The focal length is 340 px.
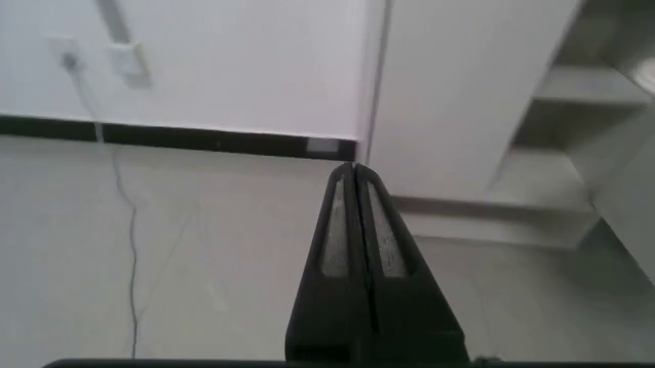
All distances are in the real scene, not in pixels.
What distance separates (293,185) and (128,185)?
0.411 m

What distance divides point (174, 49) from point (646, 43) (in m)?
0.900

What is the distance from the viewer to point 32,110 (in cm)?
87.4

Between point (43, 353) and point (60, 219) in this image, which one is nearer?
point (43, 353)

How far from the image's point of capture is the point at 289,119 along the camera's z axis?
847 millimetres

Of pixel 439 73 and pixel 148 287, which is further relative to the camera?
pixel 148 287

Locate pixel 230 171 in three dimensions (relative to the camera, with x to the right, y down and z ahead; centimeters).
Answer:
(-25.3, -3.2, 87.0)

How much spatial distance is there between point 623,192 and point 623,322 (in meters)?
0.267

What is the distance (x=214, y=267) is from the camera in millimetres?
686

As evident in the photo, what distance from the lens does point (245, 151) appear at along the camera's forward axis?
90.7 centimetres

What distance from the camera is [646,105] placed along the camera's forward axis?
21.60 inches

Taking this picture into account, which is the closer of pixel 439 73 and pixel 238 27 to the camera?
pixel 439 73

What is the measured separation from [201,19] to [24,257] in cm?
62.2

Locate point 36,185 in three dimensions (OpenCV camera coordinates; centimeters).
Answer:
(-72.9, 0.3, 82.3)

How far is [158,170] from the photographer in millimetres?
864

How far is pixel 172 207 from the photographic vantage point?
0.786 meters

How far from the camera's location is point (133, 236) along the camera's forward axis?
0.731 metres

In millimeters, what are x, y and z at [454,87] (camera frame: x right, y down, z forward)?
(187, -143, 496)

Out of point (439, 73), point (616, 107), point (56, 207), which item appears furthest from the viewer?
point (56, 207)

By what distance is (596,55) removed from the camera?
66.1cm

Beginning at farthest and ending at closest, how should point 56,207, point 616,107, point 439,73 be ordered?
point 56,207, point 616,107, point 439,73

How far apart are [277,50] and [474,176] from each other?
485mm

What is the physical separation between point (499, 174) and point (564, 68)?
0.750 feet
